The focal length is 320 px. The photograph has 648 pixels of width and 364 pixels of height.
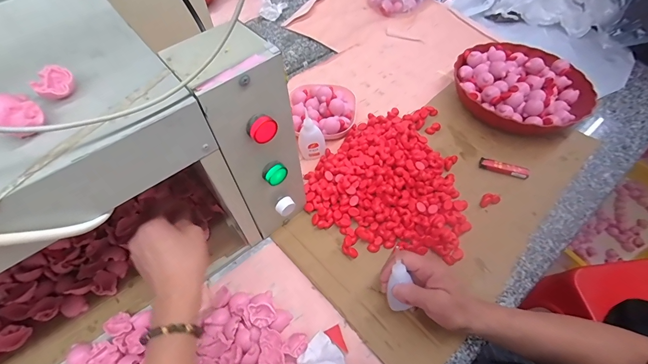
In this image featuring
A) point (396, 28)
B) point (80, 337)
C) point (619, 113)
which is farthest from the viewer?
point (396, 28)

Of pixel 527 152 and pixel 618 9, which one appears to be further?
pixel 618 9

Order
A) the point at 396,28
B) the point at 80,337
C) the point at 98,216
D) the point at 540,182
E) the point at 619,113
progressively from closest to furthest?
the point at 98,216
the point at 80,337
the point at 540,182
the point at 619,113
the point at 396,28

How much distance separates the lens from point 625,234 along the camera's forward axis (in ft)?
4.512

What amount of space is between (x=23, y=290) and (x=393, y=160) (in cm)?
55.1

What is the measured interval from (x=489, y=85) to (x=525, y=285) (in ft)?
1.151

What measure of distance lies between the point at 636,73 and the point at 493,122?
45.6 cm

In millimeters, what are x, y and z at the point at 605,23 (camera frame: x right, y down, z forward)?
(642, -362, 719)

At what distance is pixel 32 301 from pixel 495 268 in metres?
0.640

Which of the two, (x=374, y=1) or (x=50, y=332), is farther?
(x=374, y=1)

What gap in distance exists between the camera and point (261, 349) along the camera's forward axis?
0.378 meters

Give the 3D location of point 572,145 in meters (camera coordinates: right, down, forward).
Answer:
(0.455, -0.067, 0.577)

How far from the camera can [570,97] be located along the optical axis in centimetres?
60.9

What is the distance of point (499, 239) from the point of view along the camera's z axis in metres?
0.472

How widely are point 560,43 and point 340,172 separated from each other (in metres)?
0.697

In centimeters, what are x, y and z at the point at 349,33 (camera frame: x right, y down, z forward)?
(6.2, -36.8, 78.3)

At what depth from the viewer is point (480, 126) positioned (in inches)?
23.48

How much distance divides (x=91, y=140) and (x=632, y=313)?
0.957m

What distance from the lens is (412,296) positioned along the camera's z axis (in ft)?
1.187

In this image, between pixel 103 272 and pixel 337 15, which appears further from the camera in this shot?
pixel 337 15

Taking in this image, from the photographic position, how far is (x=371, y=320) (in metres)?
0.411

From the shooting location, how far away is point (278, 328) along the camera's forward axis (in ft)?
1.336

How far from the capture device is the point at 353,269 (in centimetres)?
44.8
